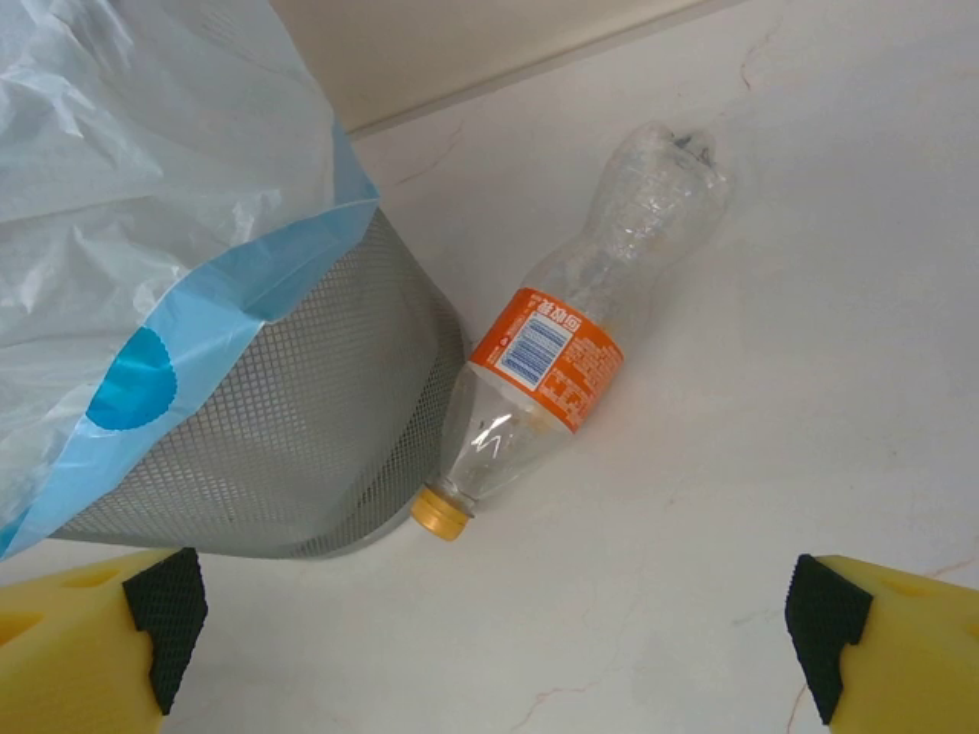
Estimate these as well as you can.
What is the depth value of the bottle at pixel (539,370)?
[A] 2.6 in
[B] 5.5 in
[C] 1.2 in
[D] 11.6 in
[D]
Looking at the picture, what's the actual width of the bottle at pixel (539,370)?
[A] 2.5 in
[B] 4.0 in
[A]
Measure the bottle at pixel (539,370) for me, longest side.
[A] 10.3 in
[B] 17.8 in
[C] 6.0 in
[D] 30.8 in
[A]
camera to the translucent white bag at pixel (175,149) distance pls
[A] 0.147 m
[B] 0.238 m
[A]
